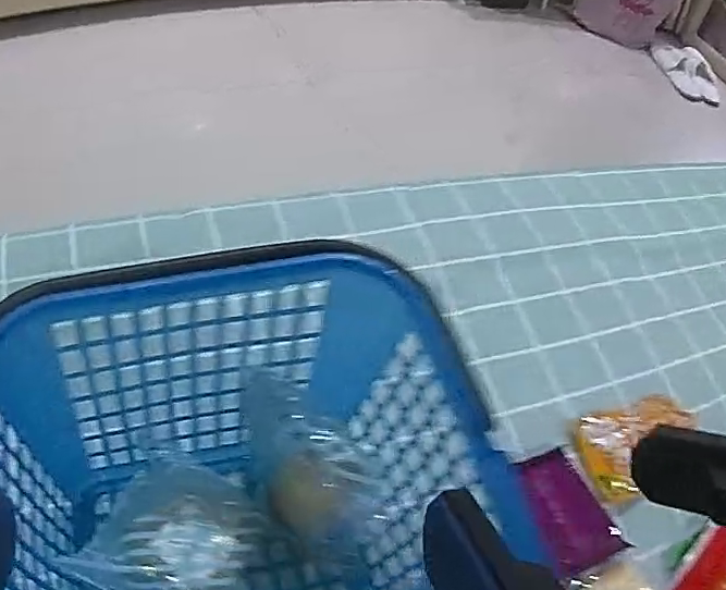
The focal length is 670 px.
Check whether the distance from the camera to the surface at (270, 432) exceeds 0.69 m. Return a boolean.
false
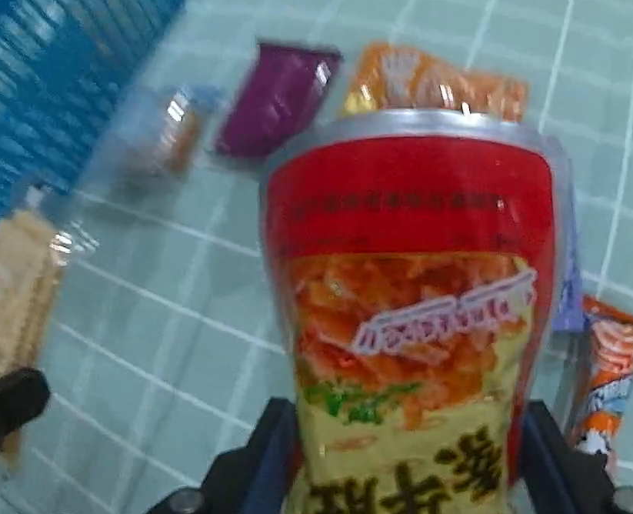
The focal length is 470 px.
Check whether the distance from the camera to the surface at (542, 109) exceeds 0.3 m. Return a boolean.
false
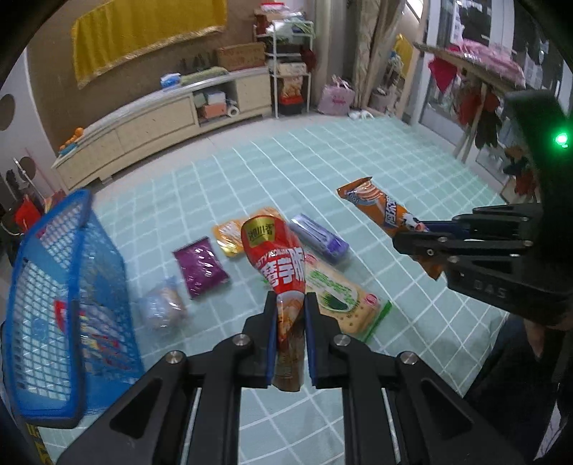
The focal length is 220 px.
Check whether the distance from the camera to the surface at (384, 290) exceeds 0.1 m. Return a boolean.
true
